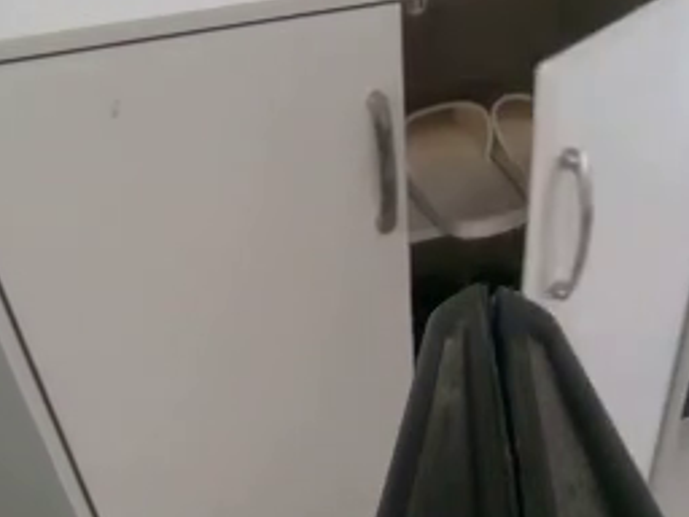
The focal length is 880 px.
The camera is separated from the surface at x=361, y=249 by 0.592 m.
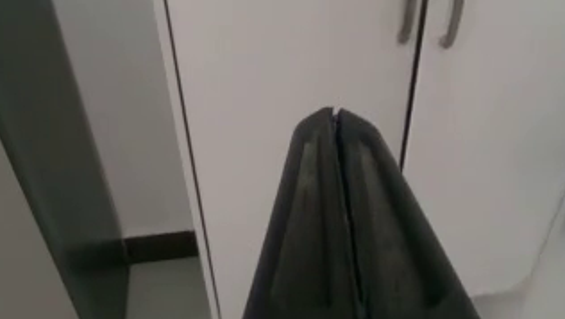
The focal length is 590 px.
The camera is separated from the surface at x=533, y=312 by 1.073 m.
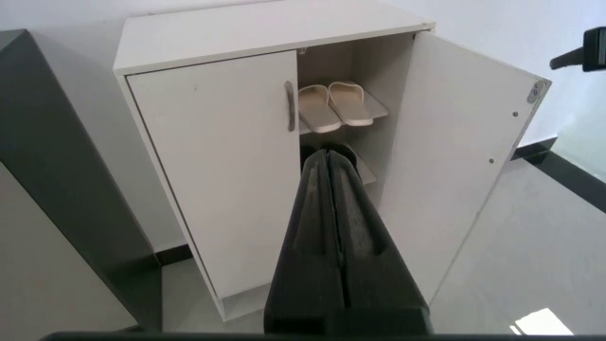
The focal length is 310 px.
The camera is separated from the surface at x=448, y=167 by 0.650 m.
